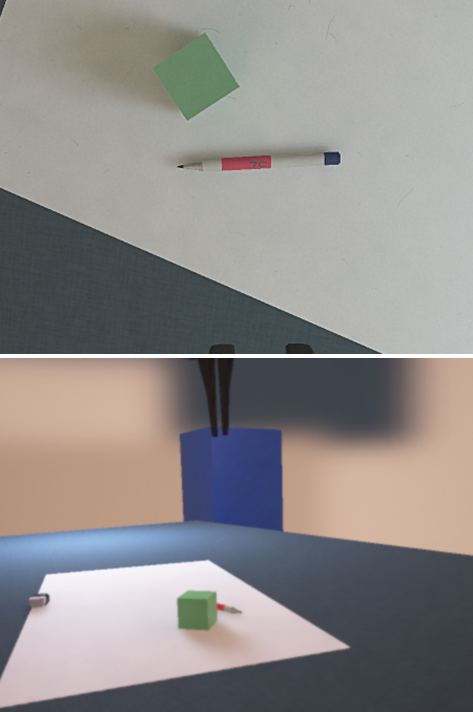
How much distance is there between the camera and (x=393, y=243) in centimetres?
35.6

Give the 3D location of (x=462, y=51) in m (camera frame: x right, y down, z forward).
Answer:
(0.134, -0.074, 0.334)

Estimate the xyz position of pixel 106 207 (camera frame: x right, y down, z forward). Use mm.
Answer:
(-83, 19, 349)

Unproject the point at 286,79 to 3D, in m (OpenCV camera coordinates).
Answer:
(0.030, -0.059, 0.335)

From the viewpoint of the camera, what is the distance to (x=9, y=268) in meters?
0.357

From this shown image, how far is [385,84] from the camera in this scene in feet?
1.105

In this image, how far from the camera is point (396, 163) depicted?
0.346m

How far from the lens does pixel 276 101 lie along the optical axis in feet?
1.108

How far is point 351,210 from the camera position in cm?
35.2

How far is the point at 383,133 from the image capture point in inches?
13.49

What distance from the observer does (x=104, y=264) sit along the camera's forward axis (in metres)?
0.357

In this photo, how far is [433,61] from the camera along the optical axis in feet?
1.097
